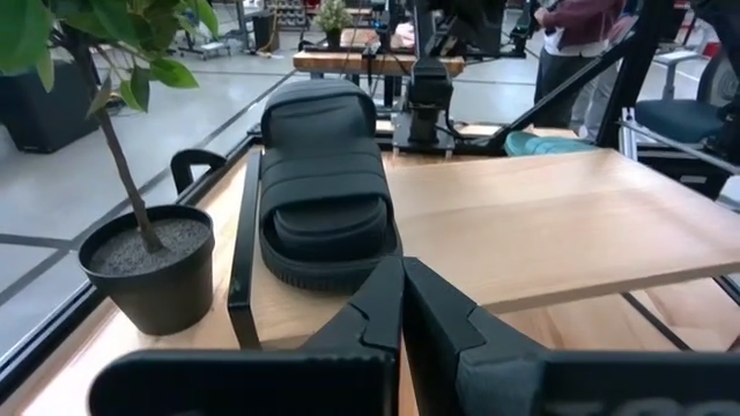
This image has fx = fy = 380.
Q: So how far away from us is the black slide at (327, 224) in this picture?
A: 8.9 inches.
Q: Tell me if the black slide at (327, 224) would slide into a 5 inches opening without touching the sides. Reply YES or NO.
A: YES.
